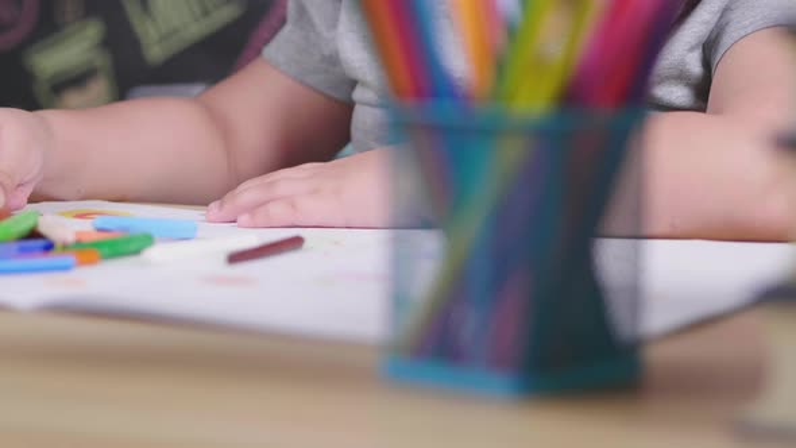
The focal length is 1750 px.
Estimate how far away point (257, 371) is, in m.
0.644
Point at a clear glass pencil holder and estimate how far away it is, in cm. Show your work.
Location: (510, 250)
Opposite edges: (499, 109), (521, 393)
Apparent span = √((521 − 499)² + (393 − 109)²) = 285 px
Real span ≈ 10.0 cm
Distance = focal length × real span / apparent span = 1750 × 10.0 / 285 = 61.4 cm
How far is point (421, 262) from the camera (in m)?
0.626
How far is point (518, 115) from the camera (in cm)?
60.9
